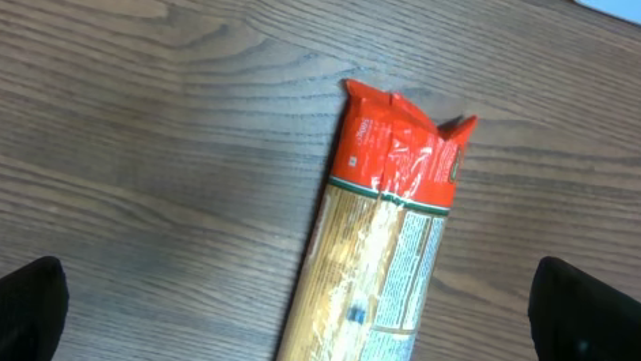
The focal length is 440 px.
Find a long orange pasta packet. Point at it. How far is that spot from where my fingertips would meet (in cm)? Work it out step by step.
Where the fingertips would meet: pixel (286, 283), depth ≈ 9.5 cm
Long orange pasta packet: pixel (351, 327), depth ≈ 27.4 cm
Forward = object depth − fingertip depth = 27.4 − 9.5 = 17.9 cm
Right of the fingertips ≈ 3.9 cm
Down from the fingertips ≈ 9.1 cm
Straight-line distance = √(forward² + right² + down²) = √(17.9² + 3.9² + 9.1²) = 20.5 cm
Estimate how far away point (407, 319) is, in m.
0.279
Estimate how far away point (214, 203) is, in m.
0.295
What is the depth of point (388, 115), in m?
0.281
